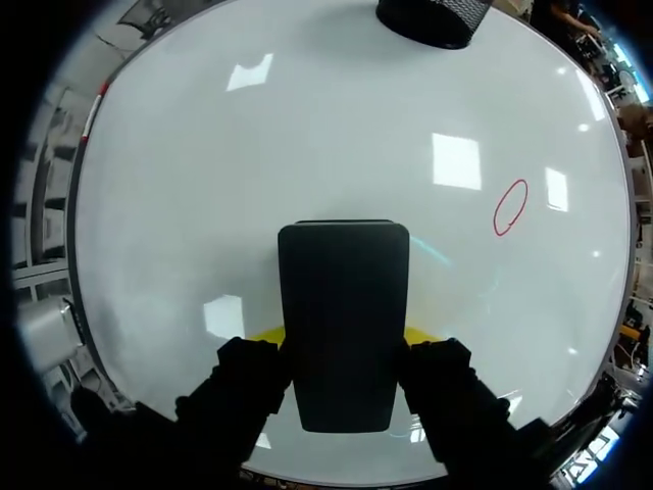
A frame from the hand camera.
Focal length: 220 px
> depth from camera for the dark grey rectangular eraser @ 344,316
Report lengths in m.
0.080m.
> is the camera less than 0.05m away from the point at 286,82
No.
